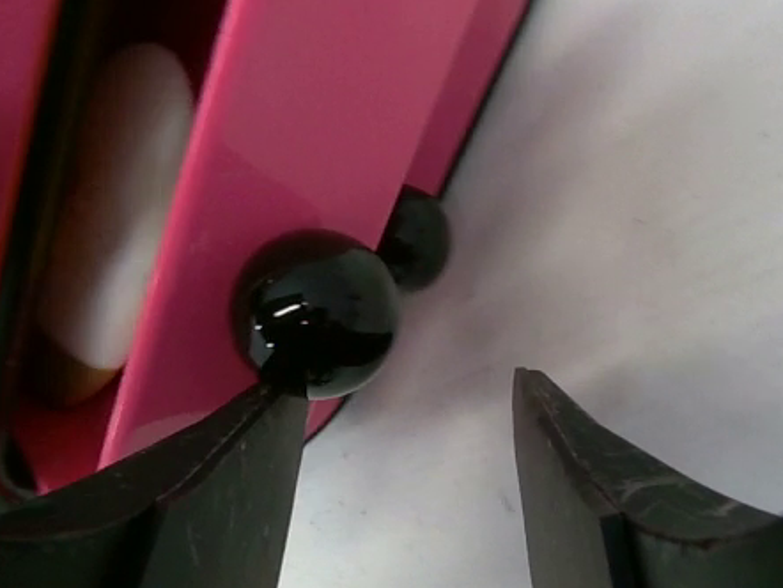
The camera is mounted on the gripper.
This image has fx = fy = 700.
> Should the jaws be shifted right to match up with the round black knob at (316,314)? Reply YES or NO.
NO
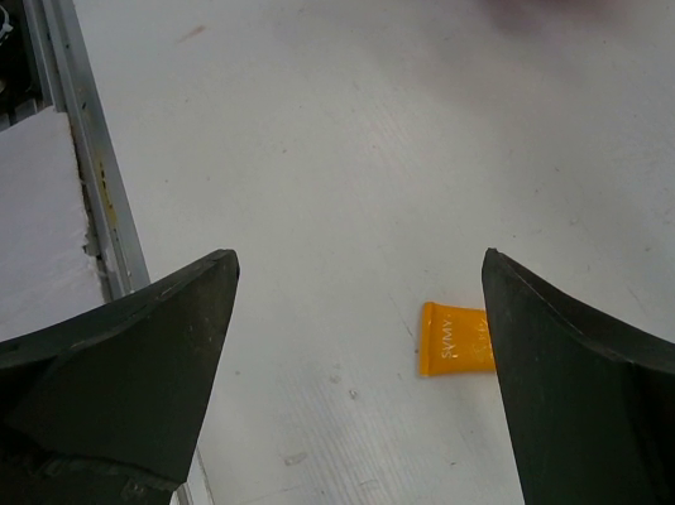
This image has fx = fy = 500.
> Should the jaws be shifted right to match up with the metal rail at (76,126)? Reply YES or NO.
NO
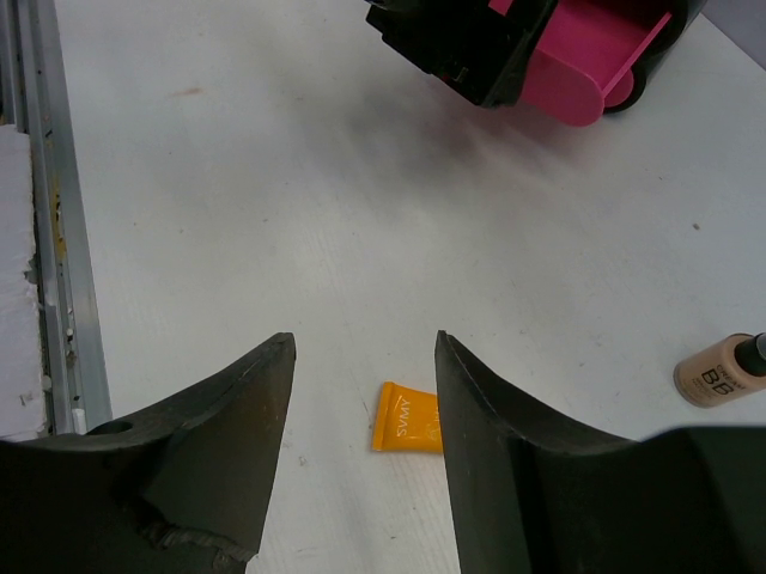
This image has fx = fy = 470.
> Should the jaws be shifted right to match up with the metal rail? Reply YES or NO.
NO
